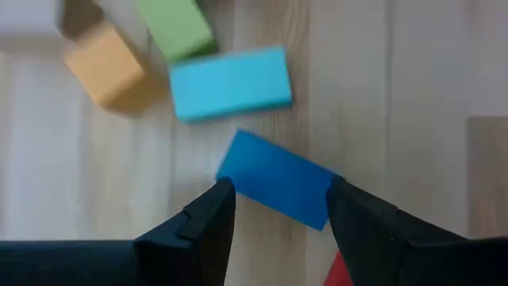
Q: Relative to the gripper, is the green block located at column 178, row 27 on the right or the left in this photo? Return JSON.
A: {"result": "left"}
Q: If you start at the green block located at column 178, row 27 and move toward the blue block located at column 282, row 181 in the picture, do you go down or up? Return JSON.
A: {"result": "down"}
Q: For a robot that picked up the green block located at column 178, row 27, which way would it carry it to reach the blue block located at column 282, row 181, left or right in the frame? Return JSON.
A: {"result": "right"}
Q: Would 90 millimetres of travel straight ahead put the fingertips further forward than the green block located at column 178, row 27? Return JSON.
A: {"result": true}
